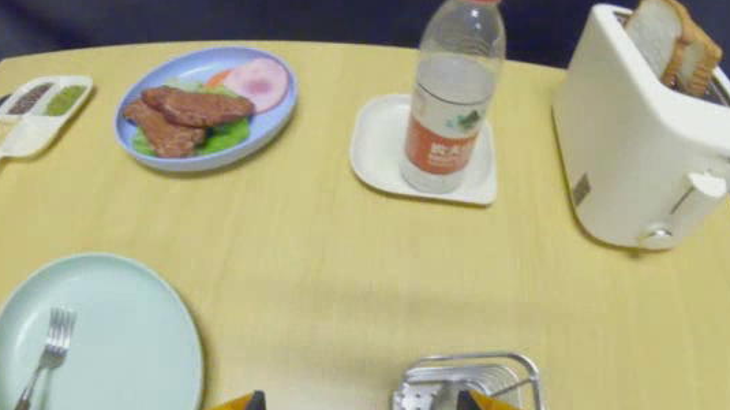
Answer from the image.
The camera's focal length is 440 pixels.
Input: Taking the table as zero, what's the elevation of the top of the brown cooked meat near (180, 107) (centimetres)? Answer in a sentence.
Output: It reaches 4.5 centimeters.
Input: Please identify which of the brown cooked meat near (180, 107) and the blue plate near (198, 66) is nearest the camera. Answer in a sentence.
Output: The brown cooked meat is nearer.
